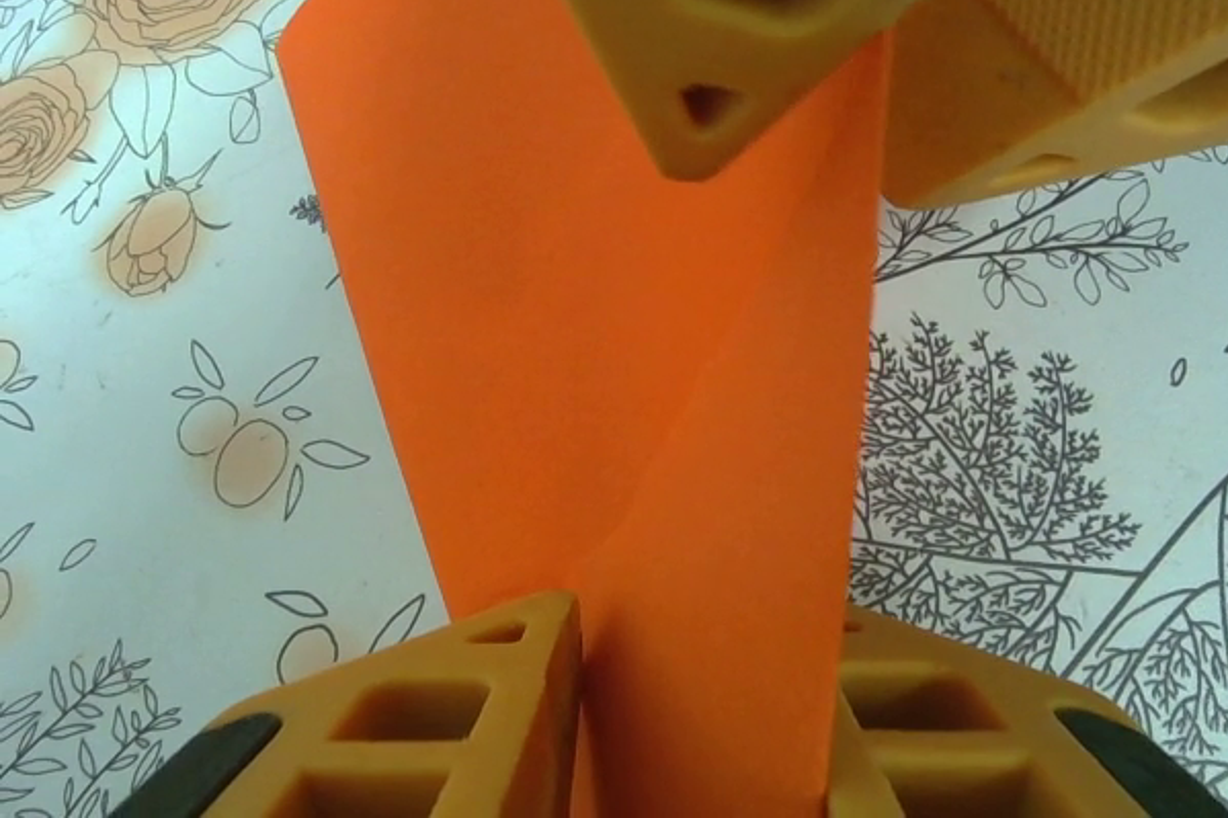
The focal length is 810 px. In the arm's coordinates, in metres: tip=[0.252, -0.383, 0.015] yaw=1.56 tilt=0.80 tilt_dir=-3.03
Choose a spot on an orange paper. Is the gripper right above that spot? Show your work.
Orange paper: at (618, 355)
Where the gripper would land: (663, 626)
Offset right in the picture ≈ -0.005 m
Offset up in the picture ≈ 0.034 m
Picture right, in the arm's axes = (cos(yaw), sin(yaw)) = (cos(1.56), sin(1.56)) = (0.011, 1.000)
Picture up, in the arm's axes = (-sin(yaw), cos(yaw)) = (-1.000, 0.011)
Move = offset right × picture right + offset up × picture up = -0.005 × (0.011, 1.000) + 0.034 × (-1.000, 0.011) = (-0.034, -0.005) m
Goal = tip + move = (0.252, -0.383) + (-0.034, -0.005) = (0.218, -0.388) m
Distance to move = √((-0.034)² + (-0.005)²) = 0.034 m
Lined up (within 0.02 m)? 0.034 ≥ 0.02, so no
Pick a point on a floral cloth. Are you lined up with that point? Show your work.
Floral cloth: at (1087, 488)
Where the gripper would land: (663, 626)
Offset right in the picture ≈ 0.053 m
Offset up in the picture ≈ 0.016 m
Picture right, in the arm's axes = (cos(yaw), sin(yaw)) = (cos(1.56), sin(1.56)) = (0.011, 1.000)
Picture up, in the arm's axes = (-sin(yaw), cos(yaw)) = (-1.000, 0.011)
Move = offset right × picture right + offset up × picture up = 0.053 × (0.011, 1.000) + 0.016 × (-1.000, 0.011) = (-0.015, 0.053) m
Goal = tip + move = (0.252, -0.383) + (-0.015, 0.053) = (0.237, -0.330) m
Distance to move = √((-0.015)² + 0.053²) = 0.055 m
Lined up (within 0.02 m)? 0.055 ≥ 0.02, so no
